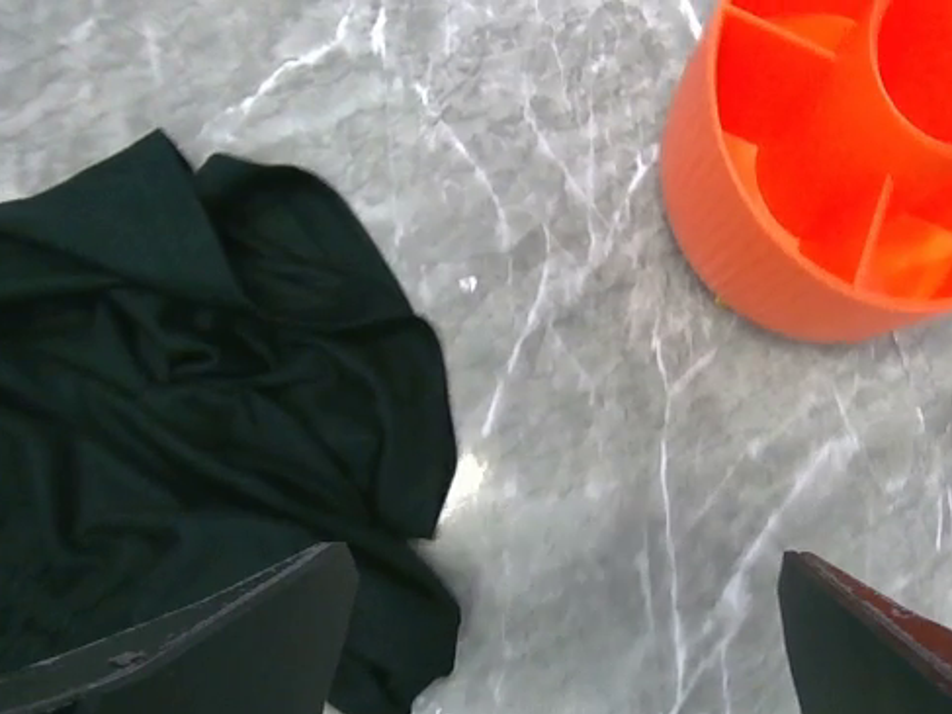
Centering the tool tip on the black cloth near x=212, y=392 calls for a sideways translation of 13.8 cm left.
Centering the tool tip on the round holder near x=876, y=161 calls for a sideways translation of 9.9 cm right.
